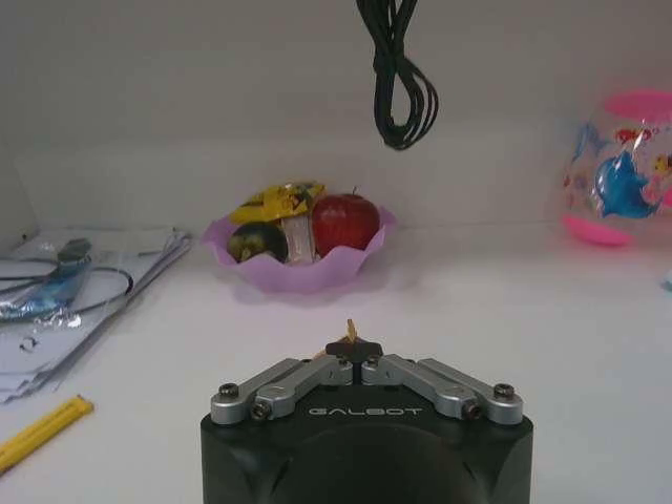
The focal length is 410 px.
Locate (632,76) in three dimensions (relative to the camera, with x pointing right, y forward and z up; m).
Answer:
(0.361, 0.491, 0.214)

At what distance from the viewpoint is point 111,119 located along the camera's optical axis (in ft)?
1.761

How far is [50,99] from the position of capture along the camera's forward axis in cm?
53.0

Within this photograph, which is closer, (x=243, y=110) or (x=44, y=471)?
(x=44, y=471)

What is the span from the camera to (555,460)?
0.797 ft

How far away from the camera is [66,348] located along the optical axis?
1.146 feet

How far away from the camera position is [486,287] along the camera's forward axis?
16.76 inches

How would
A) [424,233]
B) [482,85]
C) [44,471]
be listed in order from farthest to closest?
[424,233] → [482,85] → [44,471]

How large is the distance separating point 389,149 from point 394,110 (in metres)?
0.049

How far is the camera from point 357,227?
1.462ft

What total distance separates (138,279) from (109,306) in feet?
0.189

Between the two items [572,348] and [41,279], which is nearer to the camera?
[572,348]

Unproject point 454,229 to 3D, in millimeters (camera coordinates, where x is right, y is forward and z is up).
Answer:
(168, 568, 35)

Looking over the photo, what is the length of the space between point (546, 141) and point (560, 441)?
0.402 m

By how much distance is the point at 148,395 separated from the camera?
0.311 metres

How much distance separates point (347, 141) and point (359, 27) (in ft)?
0.433

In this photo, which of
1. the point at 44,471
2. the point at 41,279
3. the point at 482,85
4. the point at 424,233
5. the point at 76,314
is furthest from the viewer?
the point at 424,233

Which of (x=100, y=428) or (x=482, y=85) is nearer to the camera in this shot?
(x=100, y=428)

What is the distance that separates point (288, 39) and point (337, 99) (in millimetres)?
90

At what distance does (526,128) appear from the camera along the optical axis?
1.711 ft

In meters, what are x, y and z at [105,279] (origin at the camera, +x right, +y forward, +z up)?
(-0.245, 0.442, -0.027)

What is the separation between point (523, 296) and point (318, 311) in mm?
202

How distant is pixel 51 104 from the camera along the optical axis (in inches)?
20.95
